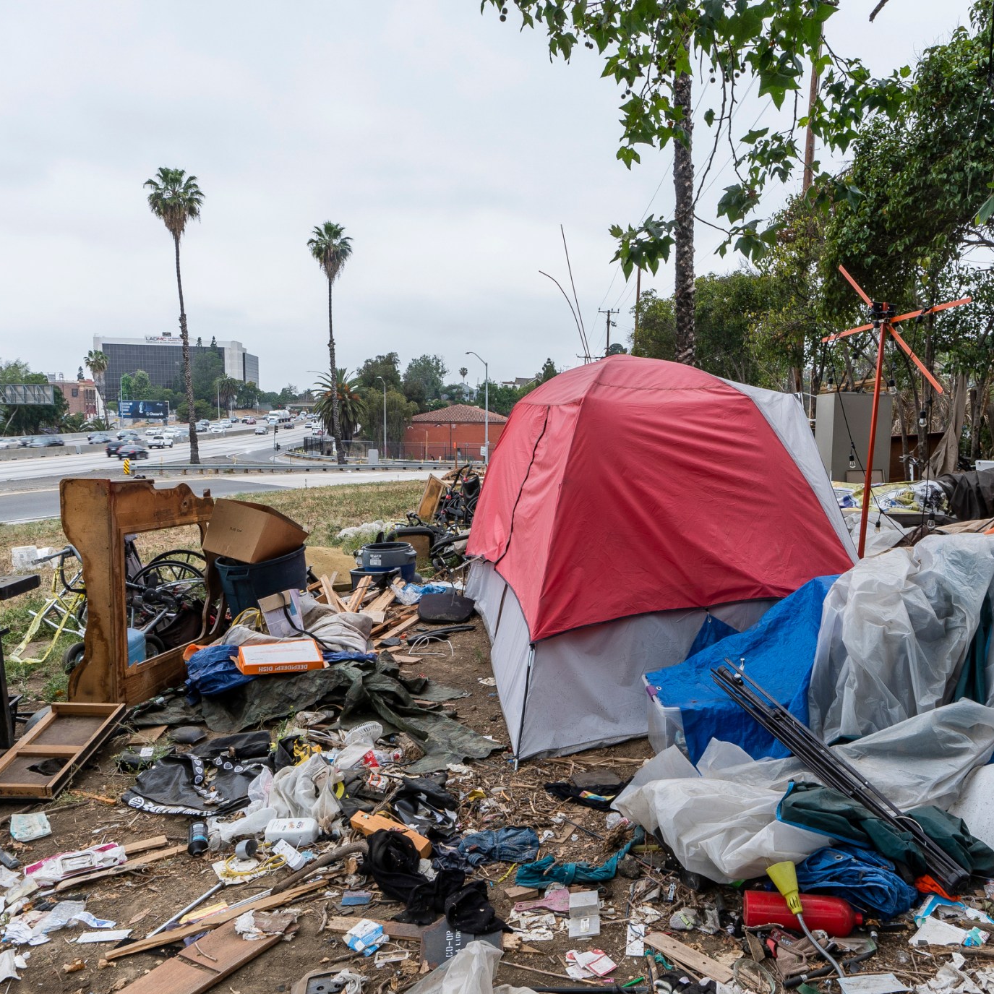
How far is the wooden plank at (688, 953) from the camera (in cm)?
294.7
